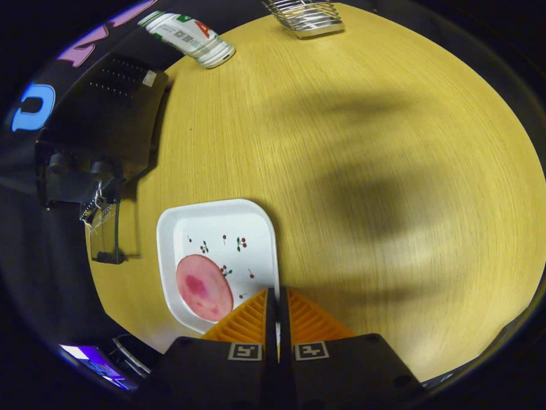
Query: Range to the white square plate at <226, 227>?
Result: 183 mm or so.
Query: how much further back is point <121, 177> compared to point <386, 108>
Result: I'd say 102 mm.
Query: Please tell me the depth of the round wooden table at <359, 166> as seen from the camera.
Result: 138 mm.
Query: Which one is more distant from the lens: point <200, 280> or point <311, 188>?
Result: That would be point <200, 280>.
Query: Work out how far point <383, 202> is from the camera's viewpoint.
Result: Somewhere near 129 mm.
